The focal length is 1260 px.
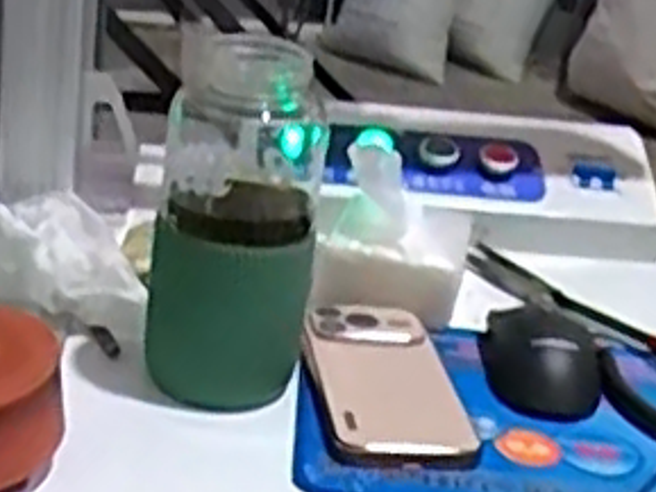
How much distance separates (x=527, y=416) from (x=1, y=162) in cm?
42.4

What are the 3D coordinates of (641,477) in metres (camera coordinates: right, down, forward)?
(0.160, 0.119, 0.664)

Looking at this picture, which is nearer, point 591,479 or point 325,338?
point 591,479

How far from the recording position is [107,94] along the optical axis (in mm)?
933

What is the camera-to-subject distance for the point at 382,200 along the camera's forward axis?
814mm

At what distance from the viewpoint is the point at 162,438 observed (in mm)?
632

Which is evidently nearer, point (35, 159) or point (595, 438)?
point (595, 438)

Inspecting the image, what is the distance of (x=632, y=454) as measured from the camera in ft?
2.243

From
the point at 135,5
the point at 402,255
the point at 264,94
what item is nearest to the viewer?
the point at 264,94

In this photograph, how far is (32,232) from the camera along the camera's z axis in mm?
729

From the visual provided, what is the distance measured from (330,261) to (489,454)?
18.0cm

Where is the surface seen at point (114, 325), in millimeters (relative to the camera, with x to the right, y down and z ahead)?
(-124, 46, 728)

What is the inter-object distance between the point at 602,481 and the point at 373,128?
0.381 m

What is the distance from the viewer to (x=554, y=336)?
0.731 meters

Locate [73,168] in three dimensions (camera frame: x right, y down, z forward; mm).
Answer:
(-187, -57, 918)

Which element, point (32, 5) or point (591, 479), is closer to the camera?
point (591, 479)

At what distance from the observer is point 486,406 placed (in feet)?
2.322

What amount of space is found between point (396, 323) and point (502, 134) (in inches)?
10.84

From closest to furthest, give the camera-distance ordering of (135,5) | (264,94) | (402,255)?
(264,94) → (402,255) → (135,5)

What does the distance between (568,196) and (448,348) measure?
23.0 centimetres

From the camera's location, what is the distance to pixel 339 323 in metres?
0.757

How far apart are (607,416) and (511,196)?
0.261m

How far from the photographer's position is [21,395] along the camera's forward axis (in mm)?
563
